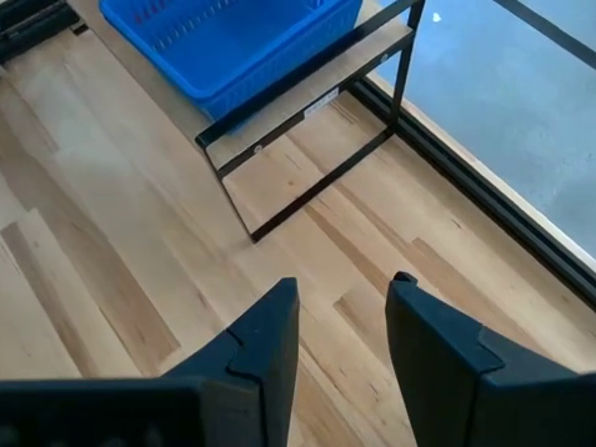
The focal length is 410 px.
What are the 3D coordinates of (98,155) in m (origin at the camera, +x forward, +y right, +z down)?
(0.480, -0.234, -0.080)

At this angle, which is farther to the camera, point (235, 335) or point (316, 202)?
point (316, 202)

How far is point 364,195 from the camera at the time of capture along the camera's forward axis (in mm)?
439

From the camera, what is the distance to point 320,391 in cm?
36.6

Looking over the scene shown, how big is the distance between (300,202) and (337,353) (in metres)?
0.16

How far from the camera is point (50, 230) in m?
0.45

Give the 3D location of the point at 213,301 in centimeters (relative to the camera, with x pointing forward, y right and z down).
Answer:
(40.4, -8.4, 7.7)

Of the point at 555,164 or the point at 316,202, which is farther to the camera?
the point at 555,164

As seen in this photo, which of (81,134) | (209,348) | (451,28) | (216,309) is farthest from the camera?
(451,28)

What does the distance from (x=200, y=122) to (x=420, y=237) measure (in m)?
0.25

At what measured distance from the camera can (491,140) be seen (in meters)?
1.45

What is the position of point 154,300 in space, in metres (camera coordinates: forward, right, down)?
(0.408, -0.143, 0.077)

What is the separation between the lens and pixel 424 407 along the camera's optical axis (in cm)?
7.9

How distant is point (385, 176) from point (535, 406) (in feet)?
1.35

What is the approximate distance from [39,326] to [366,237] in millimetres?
339

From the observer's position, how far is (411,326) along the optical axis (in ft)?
0.28

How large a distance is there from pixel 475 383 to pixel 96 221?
45.8 cm

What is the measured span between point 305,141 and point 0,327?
1.209 ft

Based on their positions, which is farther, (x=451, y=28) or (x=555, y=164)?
(x=451, y=28)

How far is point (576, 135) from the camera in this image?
143.8 centimetres

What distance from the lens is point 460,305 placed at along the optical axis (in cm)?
38.7

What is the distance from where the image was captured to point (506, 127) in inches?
57.75

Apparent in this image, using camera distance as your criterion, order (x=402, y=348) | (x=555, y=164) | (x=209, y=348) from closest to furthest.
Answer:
1. (x=209, y=348)
2. (x=402, y=348)
3. (x=555, y=164)
